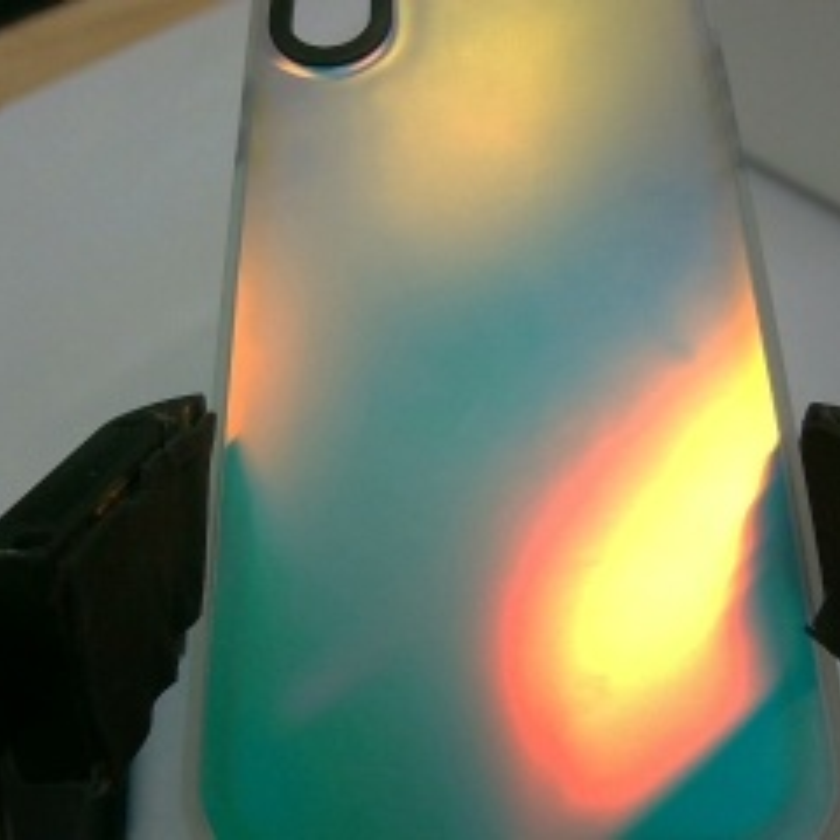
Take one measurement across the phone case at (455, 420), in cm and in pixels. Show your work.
Actual size ≈ 6.6 cm
Edges: (229, 420), (775, 420)
Size in the image = 775 - 229 = 546 px
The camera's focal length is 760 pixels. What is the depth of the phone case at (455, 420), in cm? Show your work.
Distance = focal length * actual size / size in the image = 760 * 6.6 / 546 = 9.2 cm
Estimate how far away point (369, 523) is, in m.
0.089
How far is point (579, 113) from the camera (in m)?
0.106
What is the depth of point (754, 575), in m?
0.086
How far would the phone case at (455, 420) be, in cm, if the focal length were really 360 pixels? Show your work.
Distance = focal length * actual size / size in the image = 360 * 6.6 / 546 = 4.4 cm
